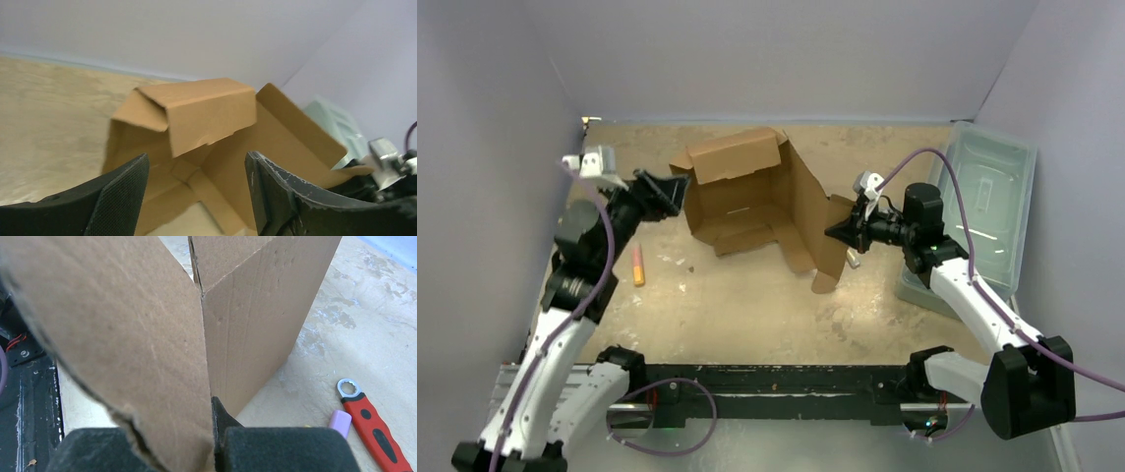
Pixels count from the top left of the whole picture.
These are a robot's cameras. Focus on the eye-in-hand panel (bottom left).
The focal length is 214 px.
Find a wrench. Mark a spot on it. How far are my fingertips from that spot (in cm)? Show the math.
Where the fingertips would meet: pixel (209, 394), depth ≈ 14.8 cm
Wrench: pixel (374, 427), depth ≈ 27.7 cm
Forward = object depth - fingertip depth = 27.7 - 14.8 = 12.9 cm
Right of the fingertips ≈ 21.5 cm
Down from the fingertips ≈ 6.7 cm
Straight-line distance = √(forward² + right² + down²) = √(12.9² + 21.5² + 6.7²) = 26.0 cm
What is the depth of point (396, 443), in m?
0.267
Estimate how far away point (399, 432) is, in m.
0.283
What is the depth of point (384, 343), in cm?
34.8
